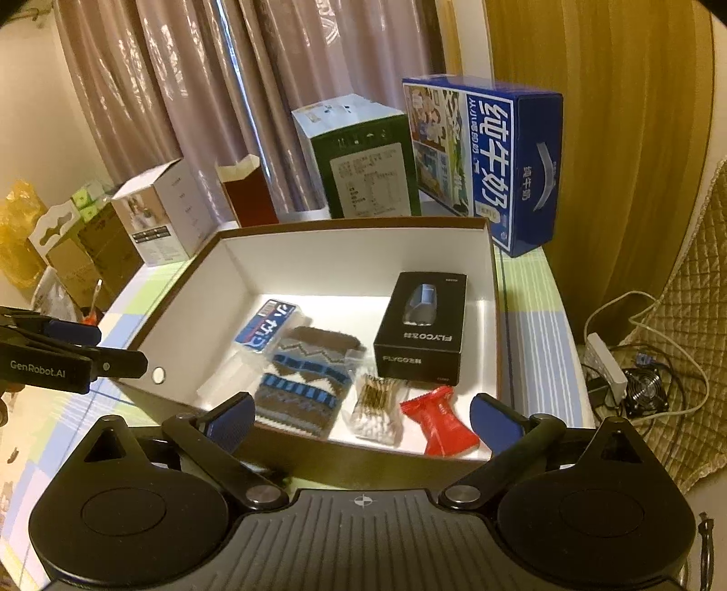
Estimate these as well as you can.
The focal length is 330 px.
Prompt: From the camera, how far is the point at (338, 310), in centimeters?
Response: 40.5

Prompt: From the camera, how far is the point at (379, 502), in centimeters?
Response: 5.2

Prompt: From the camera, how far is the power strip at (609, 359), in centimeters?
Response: 50.7

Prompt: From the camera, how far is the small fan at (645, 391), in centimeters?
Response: 48.7

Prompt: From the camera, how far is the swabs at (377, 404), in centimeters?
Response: 28.8

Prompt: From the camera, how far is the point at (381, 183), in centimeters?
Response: 39.2

